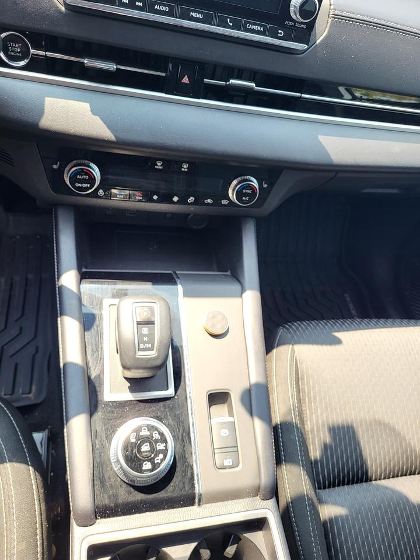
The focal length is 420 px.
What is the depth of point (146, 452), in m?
0.458
